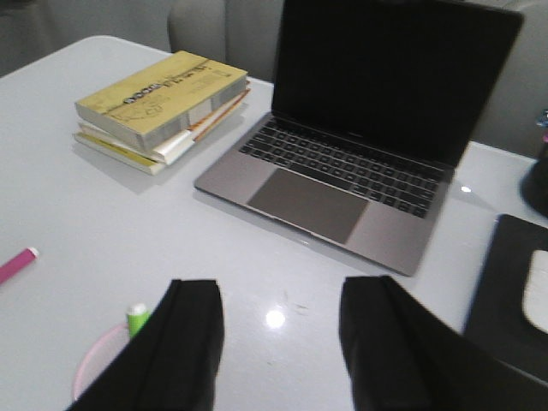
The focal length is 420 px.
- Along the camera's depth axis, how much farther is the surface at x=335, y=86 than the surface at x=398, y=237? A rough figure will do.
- Approximately 12 cm.
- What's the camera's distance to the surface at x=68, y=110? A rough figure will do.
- The surface at x=68, y=110 sits about 70 cm away.
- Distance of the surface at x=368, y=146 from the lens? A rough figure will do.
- Approximately 63 cm.
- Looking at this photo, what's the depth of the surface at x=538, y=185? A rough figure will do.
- About 55 cm.
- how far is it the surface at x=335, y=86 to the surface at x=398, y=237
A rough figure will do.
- It comes to 25 cm.
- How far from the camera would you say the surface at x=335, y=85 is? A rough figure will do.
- Roughly 62 cm.
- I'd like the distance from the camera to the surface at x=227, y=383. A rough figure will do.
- It's about 39 cm away.
